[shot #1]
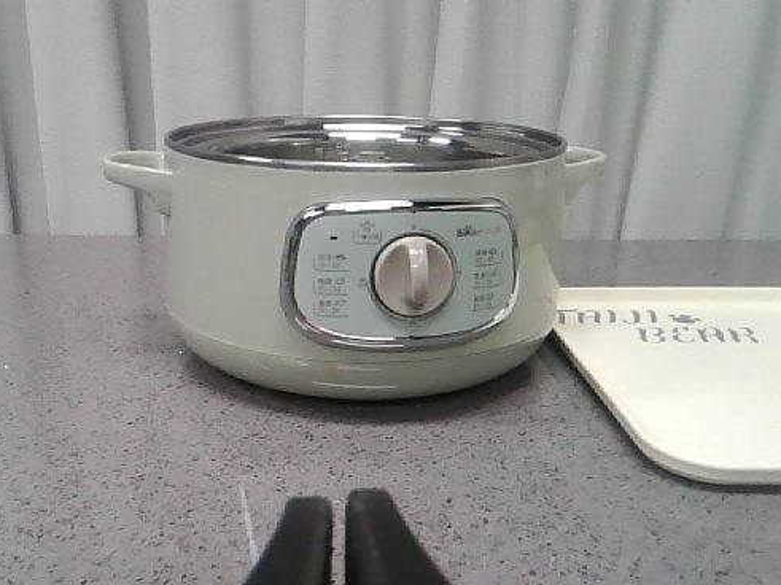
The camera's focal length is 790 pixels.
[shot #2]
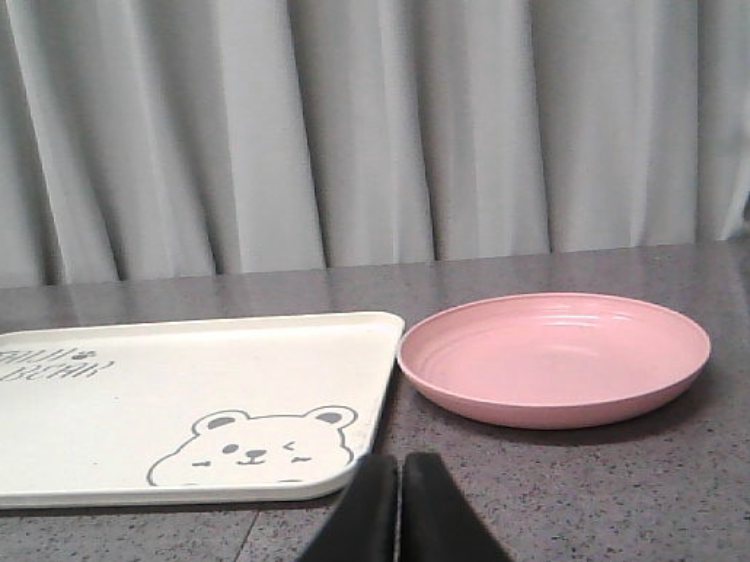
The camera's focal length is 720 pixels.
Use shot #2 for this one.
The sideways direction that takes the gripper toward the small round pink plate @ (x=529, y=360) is right.
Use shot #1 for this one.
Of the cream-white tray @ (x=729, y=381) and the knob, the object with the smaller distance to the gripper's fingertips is the knob.
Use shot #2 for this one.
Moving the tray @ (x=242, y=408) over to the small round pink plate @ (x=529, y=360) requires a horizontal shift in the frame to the right.
